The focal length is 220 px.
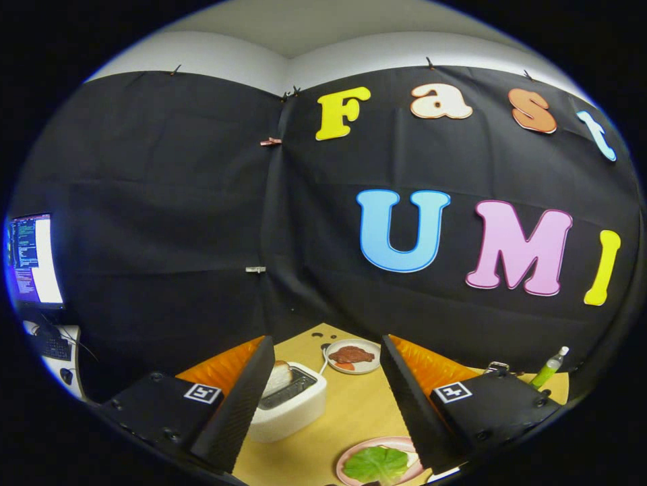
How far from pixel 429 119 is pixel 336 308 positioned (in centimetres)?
94.5

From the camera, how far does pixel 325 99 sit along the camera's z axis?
89.0 cm

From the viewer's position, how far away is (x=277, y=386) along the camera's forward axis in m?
0.33

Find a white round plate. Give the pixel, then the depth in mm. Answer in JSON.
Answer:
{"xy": [360, 368], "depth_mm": 586}

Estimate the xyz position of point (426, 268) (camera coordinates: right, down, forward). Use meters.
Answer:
(0.336, 0.092, 0.660)

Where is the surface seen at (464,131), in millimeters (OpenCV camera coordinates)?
(467, -438, 540)

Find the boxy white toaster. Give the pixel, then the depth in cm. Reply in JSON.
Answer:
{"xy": [294, 405], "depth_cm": 28.1}

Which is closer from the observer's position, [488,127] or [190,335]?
[488,127]

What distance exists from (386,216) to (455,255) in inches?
11.13

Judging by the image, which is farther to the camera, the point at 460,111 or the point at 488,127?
the point at 460,111

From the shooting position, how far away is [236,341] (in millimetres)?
947

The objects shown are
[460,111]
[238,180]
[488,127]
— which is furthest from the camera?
[238,180]

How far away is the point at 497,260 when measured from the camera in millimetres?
511

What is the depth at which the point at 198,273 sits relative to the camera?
807 millimetres

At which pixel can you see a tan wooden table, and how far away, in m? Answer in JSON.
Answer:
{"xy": [360, 412], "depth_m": 0.389}

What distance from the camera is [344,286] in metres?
0.87

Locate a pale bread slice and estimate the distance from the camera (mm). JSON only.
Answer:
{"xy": [280, 375], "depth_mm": 344}

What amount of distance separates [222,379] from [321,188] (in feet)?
2.98

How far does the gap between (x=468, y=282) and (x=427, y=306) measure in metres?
0.17

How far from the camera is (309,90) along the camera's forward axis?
944mm

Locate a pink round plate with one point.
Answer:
(345,466)

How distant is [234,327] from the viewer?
94.3 centimetres
